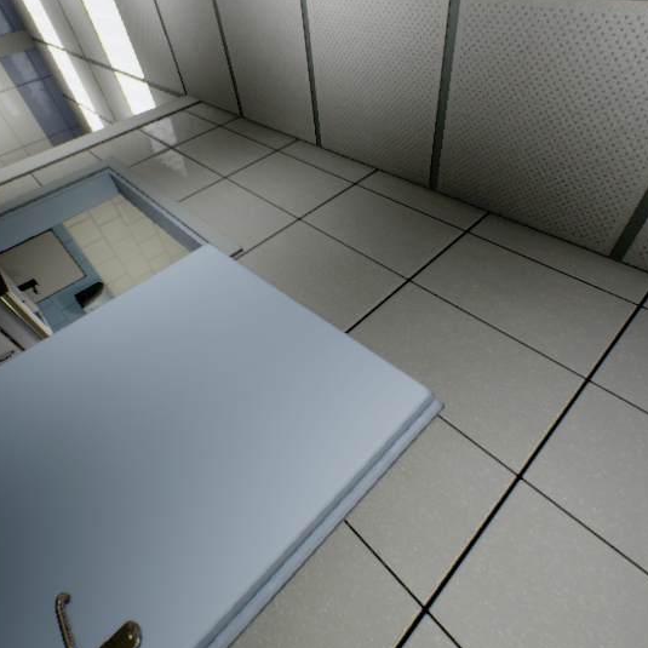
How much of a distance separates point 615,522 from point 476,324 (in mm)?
788

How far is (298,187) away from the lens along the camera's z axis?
99.7 inches

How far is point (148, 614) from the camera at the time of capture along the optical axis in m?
0.96

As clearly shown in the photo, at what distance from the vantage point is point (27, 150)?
7.81 m

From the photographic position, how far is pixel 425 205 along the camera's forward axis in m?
2.26

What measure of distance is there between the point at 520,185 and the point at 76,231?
3780 mm

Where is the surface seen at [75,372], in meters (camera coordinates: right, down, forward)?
(-1.01, 0.19, 1.55)

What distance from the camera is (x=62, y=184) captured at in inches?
112

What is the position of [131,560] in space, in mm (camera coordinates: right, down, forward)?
(-511, 621, 1047)

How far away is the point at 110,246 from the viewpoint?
3.94 m

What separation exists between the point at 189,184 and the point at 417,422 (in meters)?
2.32

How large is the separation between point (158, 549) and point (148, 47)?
467cm

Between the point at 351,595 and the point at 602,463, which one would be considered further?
the point at 602,463

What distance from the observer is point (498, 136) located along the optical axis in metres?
1.85

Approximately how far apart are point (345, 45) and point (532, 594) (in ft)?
8.48

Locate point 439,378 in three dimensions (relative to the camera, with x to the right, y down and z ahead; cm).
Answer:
(44, 21, 153)

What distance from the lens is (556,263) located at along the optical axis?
6.11ft

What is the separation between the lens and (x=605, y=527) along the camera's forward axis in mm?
1176

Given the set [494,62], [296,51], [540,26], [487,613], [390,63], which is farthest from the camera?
[296,51]

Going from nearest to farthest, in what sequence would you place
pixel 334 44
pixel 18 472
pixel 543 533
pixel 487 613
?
pixel 487 613
pixel 543 533
pixel 18 472
pixel 334 44

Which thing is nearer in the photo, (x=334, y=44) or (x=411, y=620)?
(x=411, y=620)

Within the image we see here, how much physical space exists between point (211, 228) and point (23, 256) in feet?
7.68

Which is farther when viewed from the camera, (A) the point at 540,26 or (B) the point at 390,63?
(B) the point at 390,63
